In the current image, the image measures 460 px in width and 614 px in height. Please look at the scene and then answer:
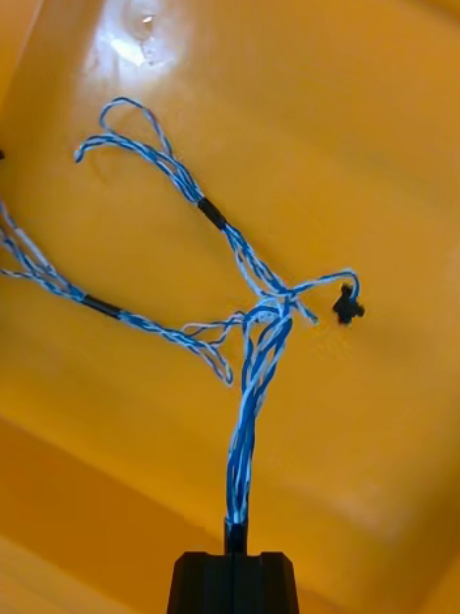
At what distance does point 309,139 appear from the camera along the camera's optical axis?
22.6cm

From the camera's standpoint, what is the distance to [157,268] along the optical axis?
24.6 cm

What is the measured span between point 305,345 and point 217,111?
113mm

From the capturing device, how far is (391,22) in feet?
0.700

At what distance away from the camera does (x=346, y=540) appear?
0.857ft

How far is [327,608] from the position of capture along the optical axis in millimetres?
265

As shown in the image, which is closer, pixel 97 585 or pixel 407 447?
pixel 97 585

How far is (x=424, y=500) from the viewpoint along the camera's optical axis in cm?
25.1

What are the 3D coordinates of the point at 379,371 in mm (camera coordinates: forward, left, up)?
(241, -70, -30)

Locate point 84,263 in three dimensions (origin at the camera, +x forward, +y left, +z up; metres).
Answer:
(0.251, 0.071, 0.021)

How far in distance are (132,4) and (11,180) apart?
0.098m

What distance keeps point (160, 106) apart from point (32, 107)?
6.1 centimetres

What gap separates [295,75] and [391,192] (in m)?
0.065

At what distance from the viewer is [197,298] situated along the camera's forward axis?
246 mm

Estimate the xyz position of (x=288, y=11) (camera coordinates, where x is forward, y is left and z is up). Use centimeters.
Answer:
(21.8, -2.5, 12.5)

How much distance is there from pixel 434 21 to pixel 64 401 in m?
0.244

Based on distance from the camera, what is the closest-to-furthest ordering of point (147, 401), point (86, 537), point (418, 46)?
point (418, 46) < point (86, 537) < point (147, 401)

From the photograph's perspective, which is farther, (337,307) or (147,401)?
(147,401)

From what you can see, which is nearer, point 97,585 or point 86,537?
point 97,585

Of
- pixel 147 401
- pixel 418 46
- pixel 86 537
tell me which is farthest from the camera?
pixel 147 401

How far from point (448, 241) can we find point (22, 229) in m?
0.199

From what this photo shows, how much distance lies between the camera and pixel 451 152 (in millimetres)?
219

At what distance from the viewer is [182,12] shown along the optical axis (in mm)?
224
